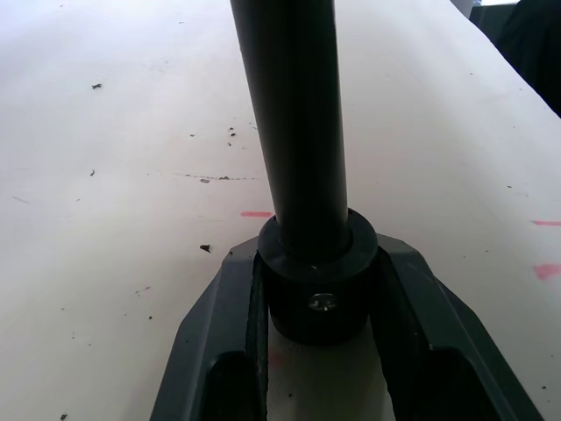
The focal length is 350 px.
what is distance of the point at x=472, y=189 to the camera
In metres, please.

0.138

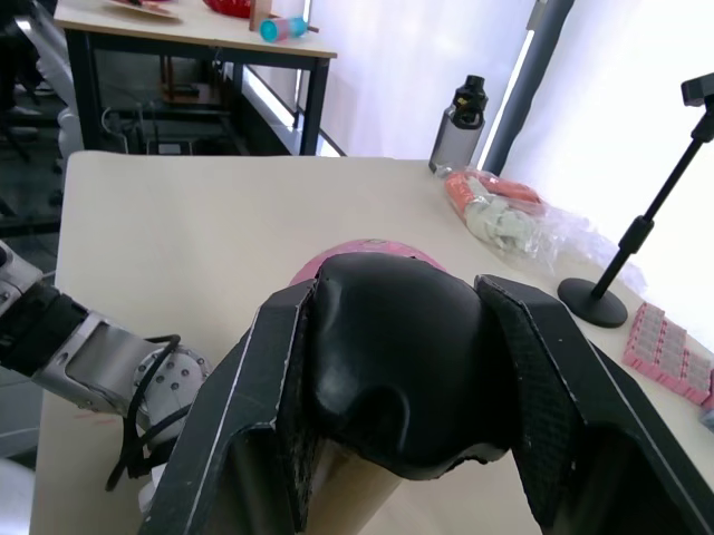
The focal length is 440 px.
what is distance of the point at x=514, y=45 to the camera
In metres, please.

1.035

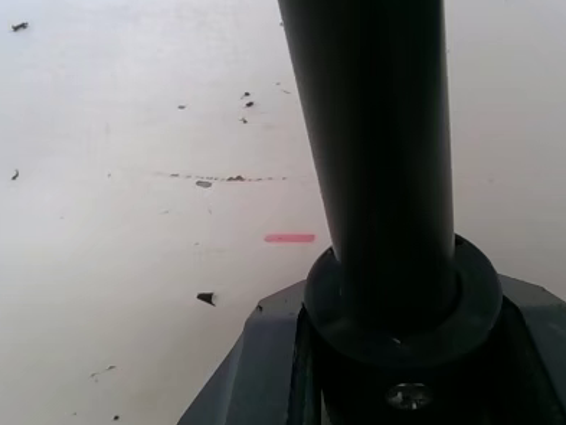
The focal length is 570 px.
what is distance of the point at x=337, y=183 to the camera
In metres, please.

0.067

